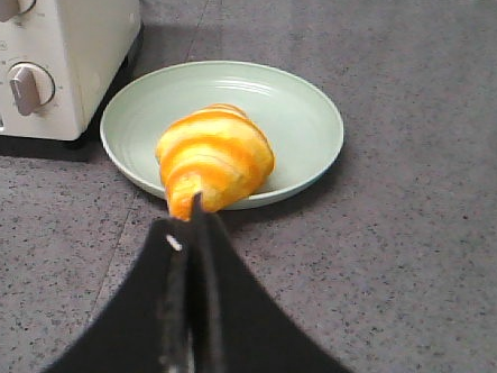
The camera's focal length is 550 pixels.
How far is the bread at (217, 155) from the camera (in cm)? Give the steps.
Actual size ≈ 7.6 cm
Edges: (161, 182), (263, 134)
Size in pixels = sqrt((263 - 161)^2 + (182 - 134)^2) = 113 px
Distance from the camera = focal length * actual size / size in pixels = 550 * 7.6 / 113 = 37.0 cm
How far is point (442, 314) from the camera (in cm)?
32.6
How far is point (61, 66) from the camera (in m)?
0.39
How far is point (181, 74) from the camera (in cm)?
52.3
